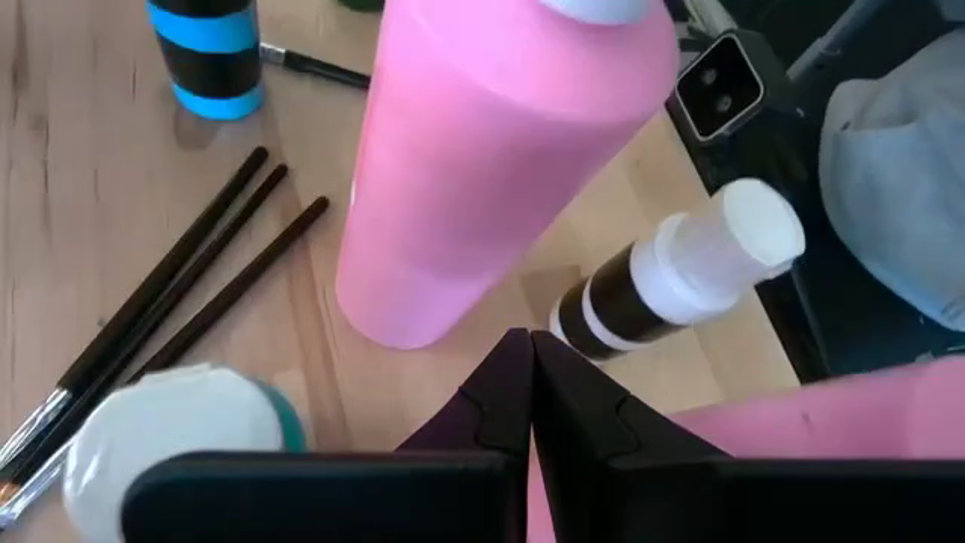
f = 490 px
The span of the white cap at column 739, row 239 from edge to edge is 0.03 metres.
